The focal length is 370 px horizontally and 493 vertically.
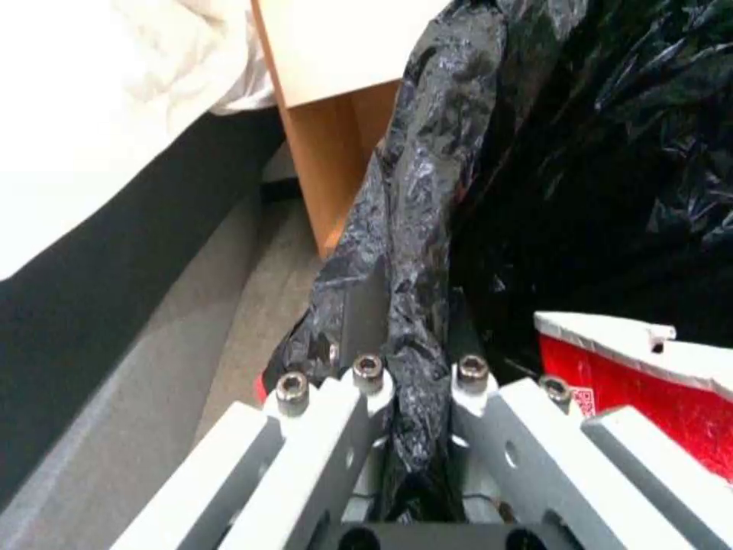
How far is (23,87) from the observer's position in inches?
10.68

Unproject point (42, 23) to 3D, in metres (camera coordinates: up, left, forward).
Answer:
(0.147, 0.251, 0.283)

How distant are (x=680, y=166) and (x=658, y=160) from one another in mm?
11

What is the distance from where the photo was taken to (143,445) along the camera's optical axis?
423 mm

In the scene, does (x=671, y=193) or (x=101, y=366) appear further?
(x=101, y=366)

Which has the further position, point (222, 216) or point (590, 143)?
point (222, 216)

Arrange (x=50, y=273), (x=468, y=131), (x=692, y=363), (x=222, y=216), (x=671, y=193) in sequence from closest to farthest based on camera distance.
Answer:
(x=468, y=131) < (x=692, y=363) < (x=671, y=193) < (x=50, y=273) < (x=222, y=216)

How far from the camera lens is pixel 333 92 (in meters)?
0.548

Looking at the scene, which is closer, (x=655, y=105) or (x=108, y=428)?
(x=655, y=105)

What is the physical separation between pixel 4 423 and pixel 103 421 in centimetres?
8.5

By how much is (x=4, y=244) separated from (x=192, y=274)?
310 mm

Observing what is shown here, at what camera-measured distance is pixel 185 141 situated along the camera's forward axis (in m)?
0.481

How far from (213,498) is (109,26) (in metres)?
0.382

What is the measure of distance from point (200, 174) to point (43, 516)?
0.336 metres

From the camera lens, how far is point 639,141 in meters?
0.175

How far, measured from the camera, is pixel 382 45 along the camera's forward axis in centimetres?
50.1

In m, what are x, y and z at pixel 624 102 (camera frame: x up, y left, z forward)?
(0.060, -0.116, 0.166)

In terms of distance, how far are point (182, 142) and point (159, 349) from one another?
201 millimetres

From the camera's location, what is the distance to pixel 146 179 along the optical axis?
0.420 metres

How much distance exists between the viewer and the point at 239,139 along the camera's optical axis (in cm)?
61.6

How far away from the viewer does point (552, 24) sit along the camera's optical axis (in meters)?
0.128

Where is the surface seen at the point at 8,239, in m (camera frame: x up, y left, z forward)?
(0.021, 0.254, 0.259)

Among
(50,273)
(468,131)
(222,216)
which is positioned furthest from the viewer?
(222,216)
